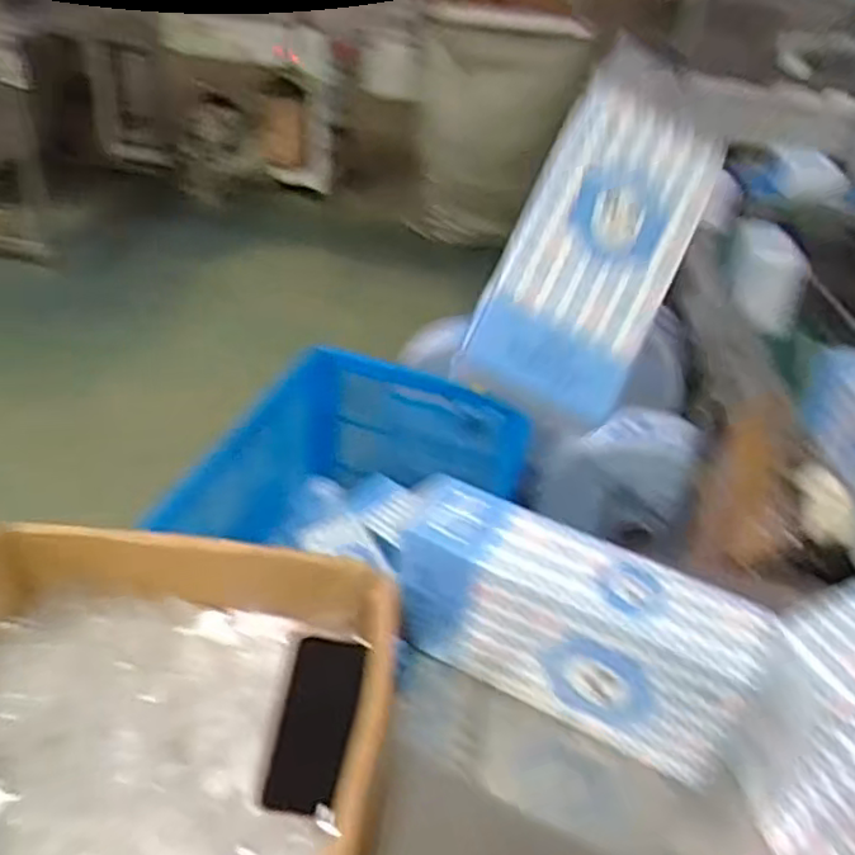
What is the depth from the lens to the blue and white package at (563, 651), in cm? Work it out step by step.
Edge pixels: (401, 535), (742, 707)
Physical size parallel to the image plane ≈ 35.2 cm
Apparent size = √((742 - 401)² + (707 - 535)²) = 382 px
Focal length ≈ 780 px
Depth = focal length × physical size / apparent size = 780 × 35.2 / 382 = 71.9 cm
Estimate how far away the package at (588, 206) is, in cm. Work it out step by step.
Edge pixels: (672, 67), (515, 403)
Physical size parallel to the image plane ≈ 37.1 cm
Apparent size = √((672 - 515)² + (403 - 67)²) = 371 px
Depth = focal length × physical size / apparent size = 780 × 37.1 / 371 = 78.0 cm
